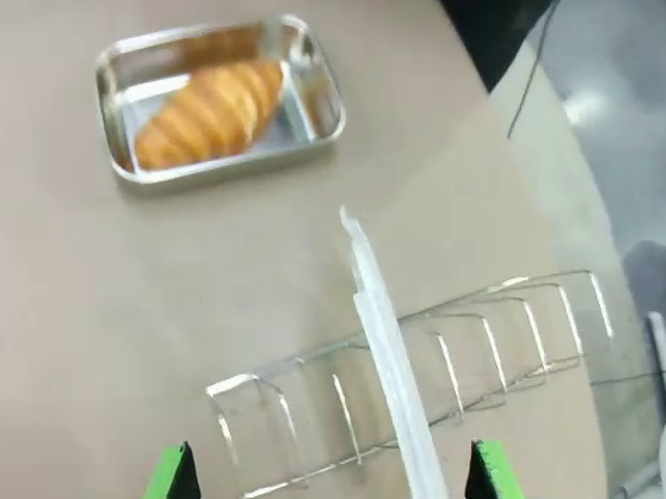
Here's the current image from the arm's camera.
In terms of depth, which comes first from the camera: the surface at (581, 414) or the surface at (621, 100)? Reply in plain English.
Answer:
The surface at (581, 414) and the surface at (621, 100) differ in depth, and the closer of them is the surface at (581, 414).
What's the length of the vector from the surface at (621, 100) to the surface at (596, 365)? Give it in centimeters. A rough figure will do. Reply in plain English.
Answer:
A string stretched from the surface at (621, 100) to the surface at (596, 365) would measure 105 centimetres.
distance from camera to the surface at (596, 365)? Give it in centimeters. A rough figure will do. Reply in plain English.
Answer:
The estimated depth of the surface at (596, 365) from the camera is 136 centimetres.
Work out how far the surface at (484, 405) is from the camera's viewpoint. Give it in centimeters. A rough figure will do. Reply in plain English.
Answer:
Seen from the camera, the surface at (484, 405) lies at a depth of 39 centimetres.
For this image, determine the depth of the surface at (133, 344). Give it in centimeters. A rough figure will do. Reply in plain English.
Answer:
Along the camera's viewing axis, the surface at (133, 344) is 37 centimetres out.
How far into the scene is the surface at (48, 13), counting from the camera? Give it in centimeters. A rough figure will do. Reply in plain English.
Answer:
The z-distance from the camera to the surface at (48, 13) is 45 centimetres.
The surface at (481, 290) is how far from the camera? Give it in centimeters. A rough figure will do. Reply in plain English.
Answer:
Seen from the camera, the surface at (481, 290) lies at a depth of 42 centimetres.
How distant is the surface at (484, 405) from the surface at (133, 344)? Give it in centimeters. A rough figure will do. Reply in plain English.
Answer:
The surface at (133, 344) and the surface at (484, 405) are 28 centimetres apart.
